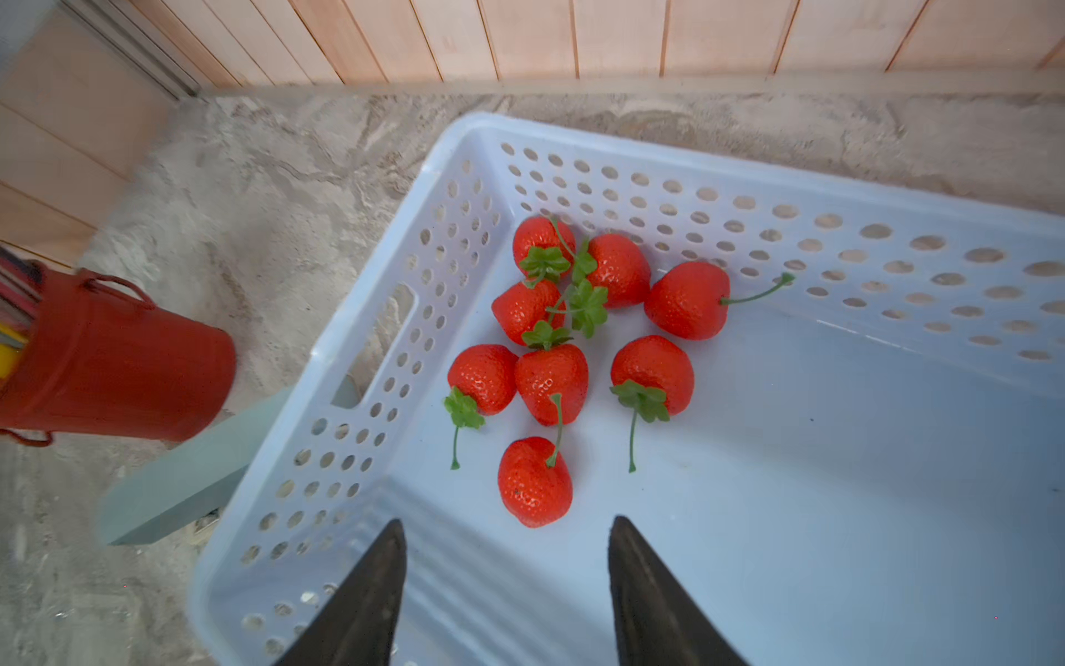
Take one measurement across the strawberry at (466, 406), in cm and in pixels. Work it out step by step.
Actual span ≈ 3.4 cm
Edge pixels: (444, 405), (504, 408)
Span in pixels = sqrt((504 - 444)^2 + (408 - 405)^2) = 60 px
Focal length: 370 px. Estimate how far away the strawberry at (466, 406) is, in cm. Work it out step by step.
Depth = focal length * actual span / span in pixels = 370 * 3.4 / 60 = 21.0 cm
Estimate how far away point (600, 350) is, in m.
0.223
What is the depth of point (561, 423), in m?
0.191
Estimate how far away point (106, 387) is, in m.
0.231
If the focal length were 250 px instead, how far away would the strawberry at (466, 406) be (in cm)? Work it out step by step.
Depth = focal length * actual span / span in pixels = 250 * 3.4 / 60 = 14.2 cm
